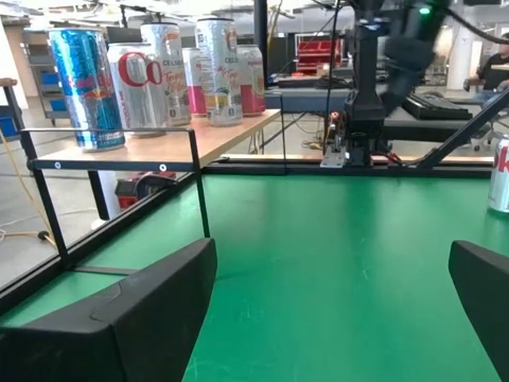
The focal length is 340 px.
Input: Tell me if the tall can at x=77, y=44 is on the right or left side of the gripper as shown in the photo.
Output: Left.
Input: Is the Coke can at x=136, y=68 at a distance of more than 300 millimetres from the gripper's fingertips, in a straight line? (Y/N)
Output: Y.
